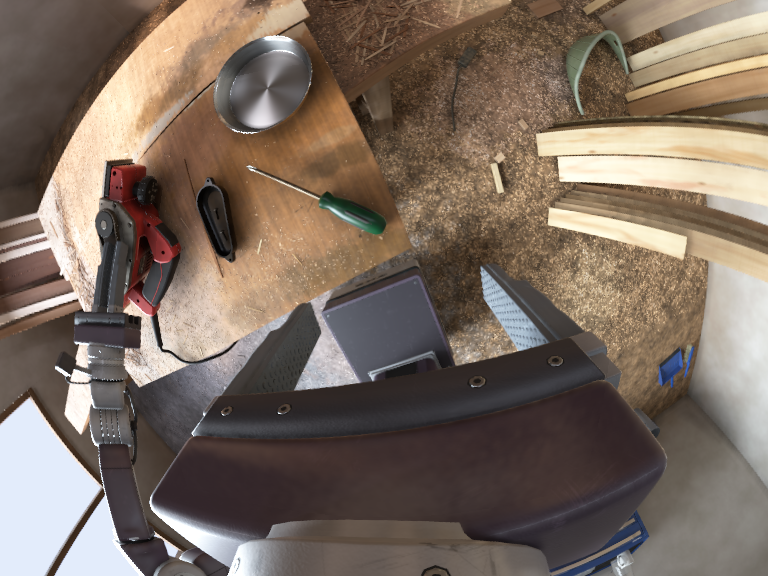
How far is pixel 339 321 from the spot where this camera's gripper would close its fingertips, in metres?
0.901

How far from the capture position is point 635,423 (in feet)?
0.118

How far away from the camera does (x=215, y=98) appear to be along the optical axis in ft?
0.994

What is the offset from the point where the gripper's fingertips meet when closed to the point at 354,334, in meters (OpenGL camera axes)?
(-0.119, -0.165, -0.892)

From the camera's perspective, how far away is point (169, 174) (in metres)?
0.381

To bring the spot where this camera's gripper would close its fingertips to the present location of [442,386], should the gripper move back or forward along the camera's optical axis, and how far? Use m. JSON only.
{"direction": "back", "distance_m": 0.119}

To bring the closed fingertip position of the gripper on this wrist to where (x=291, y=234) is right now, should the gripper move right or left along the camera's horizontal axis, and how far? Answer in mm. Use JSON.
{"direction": "left", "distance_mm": 145}

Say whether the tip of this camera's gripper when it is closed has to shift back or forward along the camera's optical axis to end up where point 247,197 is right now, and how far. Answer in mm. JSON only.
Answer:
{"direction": "forward", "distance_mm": 209}

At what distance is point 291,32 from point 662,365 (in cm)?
257.5

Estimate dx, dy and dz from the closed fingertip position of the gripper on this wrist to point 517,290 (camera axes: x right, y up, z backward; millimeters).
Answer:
(54, 7, 58)

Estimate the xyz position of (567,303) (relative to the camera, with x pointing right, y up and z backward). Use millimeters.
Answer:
(910, -77, -1251)

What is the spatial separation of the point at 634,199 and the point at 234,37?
1.333 meters

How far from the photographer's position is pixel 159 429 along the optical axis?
1.823 meters

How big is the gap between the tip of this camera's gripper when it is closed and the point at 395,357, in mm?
956

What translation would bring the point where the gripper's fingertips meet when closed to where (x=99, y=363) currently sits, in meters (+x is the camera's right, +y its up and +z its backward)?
(-0.393, -0.094, -0.065)

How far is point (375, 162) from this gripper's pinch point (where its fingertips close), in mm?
260

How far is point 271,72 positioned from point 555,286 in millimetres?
1367

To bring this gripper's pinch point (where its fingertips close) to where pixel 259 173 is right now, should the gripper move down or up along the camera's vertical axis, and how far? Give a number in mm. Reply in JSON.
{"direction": "up", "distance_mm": 171}

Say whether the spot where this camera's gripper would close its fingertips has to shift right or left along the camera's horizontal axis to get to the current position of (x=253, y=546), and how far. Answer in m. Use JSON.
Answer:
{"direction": "left", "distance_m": 0.029}

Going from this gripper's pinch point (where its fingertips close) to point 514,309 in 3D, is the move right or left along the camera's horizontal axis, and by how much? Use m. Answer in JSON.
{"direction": "right", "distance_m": 0.049}
